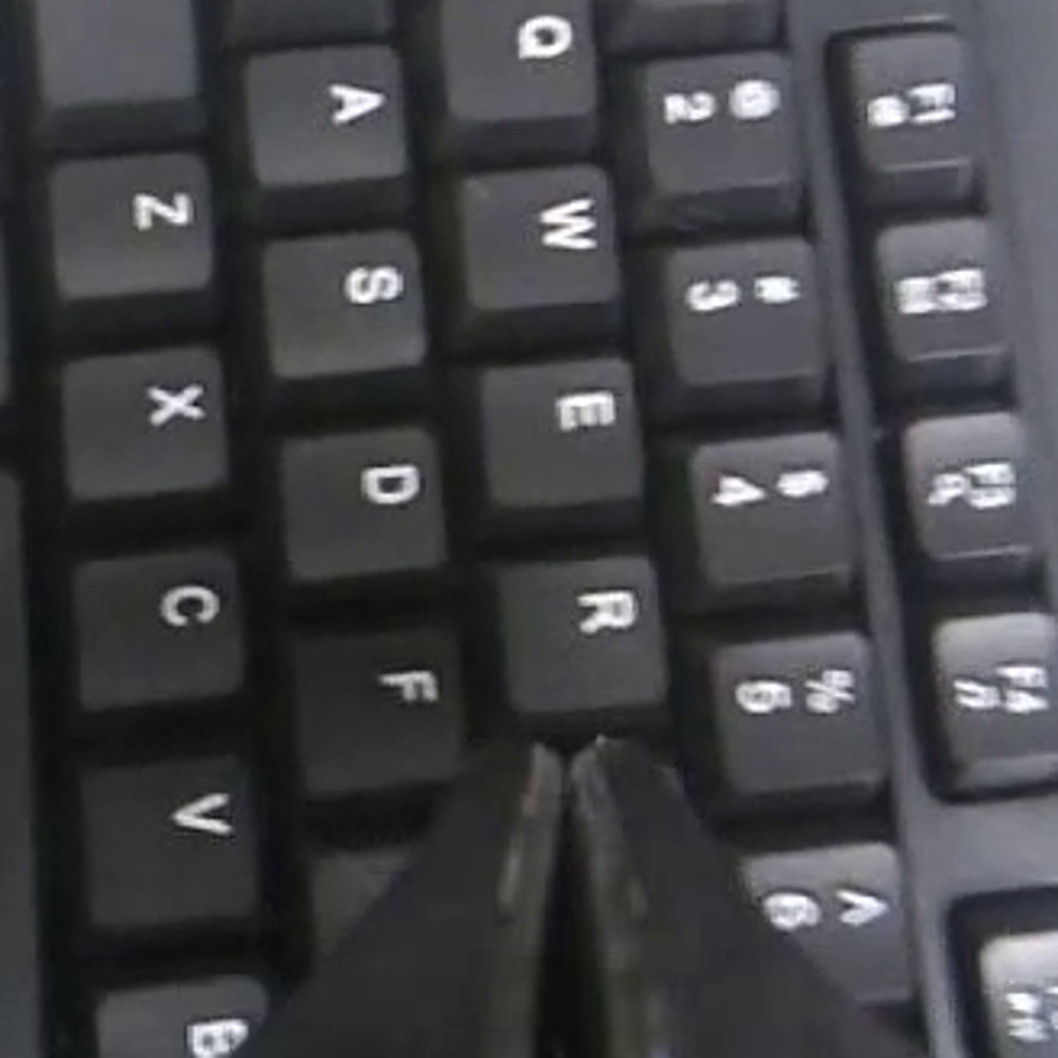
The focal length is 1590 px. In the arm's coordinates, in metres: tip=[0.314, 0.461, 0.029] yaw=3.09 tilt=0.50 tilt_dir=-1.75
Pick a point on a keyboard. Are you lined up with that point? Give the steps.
Keyboard: at (369, 479)
Where the gripper would land: (537, 909)
Error right in the image ≈ -0.017 m
Error up in the image ≈ 0.038 m
Image right, in the arm's axes = (cos(yaw), sin(yaw)) = (cos(3.09), sin(3.09)) = (-0.999, 0.052)
Image up, in the arm's axes = (-sin(yaw), cos(yaw)) = (-0.052, -0.999)
Move = error right × image right + error up × image up = -0.017 × (-0.999, 0.052) + 0.038 × (-0.052, -0.999) = (0.015, -0.039) m
New position = tip + move = (0.314, 0.461) + (0.015, -0.039) = (0.329, 0.422) m
Distance to move = √(0.015² + (-0.039)²) = 0.042 m
Lined up (within 0.02 m)? 0.042 ≥ 0.02, so no
